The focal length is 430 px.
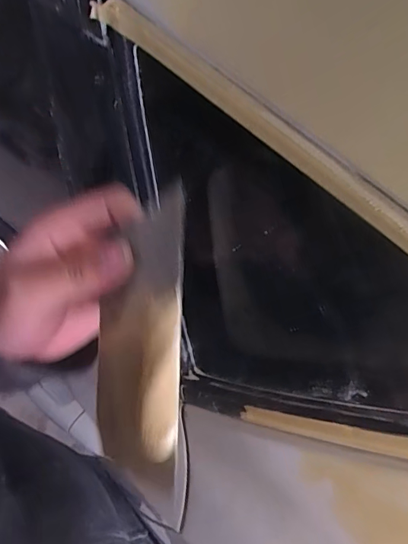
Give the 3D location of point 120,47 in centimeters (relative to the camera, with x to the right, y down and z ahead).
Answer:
(-5.3, -14.2, 27.4)

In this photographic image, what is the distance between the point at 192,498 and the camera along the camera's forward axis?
413 millimetres

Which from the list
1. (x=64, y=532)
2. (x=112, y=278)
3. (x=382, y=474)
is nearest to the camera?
(x=112, y=278)

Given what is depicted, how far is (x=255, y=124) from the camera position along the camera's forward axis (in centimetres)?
23.3

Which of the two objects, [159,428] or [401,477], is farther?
[401,477]

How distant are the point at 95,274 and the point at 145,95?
0.12m

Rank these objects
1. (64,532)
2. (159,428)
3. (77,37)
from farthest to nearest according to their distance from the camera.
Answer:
(64,532)
(77,37)
(159,428)

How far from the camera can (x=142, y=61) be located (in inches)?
10.58

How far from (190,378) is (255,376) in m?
0.08

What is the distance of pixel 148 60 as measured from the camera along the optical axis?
0.865 feet

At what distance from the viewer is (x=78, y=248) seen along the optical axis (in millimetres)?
241

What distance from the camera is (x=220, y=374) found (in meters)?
0.35

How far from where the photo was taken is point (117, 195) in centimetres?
24.1

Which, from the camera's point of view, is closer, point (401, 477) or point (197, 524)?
point (401, 477)

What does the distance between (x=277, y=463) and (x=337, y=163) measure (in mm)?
227

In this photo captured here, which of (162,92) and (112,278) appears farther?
(162,92)

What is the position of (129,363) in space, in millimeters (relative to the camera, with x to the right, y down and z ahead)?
(-40, 50, 235)

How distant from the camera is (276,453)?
0.32 meters

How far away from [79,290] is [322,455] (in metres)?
0.19

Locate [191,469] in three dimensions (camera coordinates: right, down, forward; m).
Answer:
(-0.011, 0.186, 0.407)

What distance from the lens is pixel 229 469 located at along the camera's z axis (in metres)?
0.37

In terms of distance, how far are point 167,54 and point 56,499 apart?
34.6cm

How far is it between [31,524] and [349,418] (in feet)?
0.80
